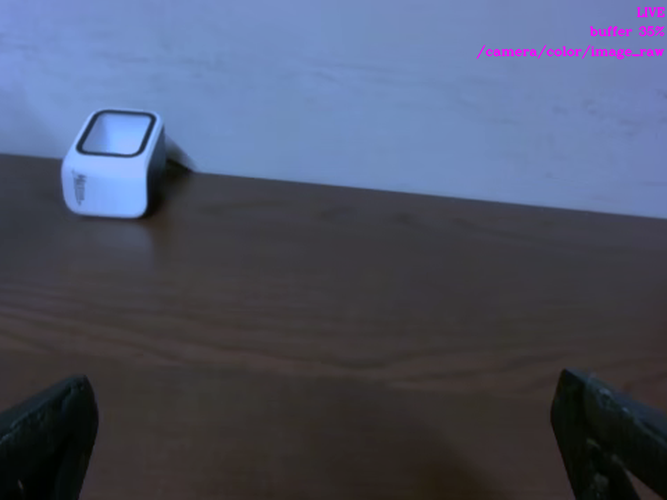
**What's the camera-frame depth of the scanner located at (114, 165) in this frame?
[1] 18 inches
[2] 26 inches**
[1]

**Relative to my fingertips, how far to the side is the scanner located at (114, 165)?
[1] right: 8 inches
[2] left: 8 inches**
[2]

